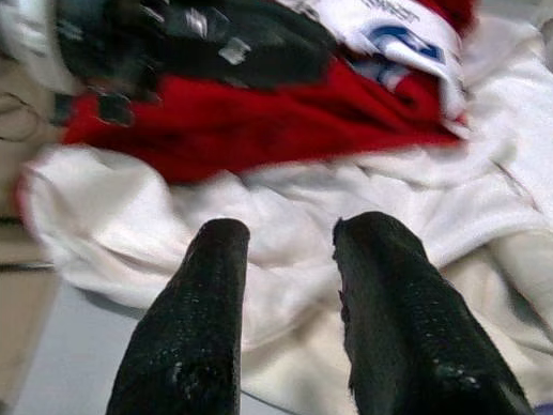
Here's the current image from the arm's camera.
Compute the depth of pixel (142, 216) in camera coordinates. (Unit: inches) Approximately 7.7 inches.
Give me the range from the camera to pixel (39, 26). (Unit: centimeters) Depth: 14.0 centimeters.
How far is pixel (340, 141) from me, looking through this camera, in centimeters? 24.7 centimeters or so.
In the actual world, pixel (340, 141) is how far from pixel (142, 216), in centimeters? Roughly 11.8 centimeters in a straight line.
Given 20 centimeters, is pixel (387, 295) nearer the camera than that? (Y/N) Y
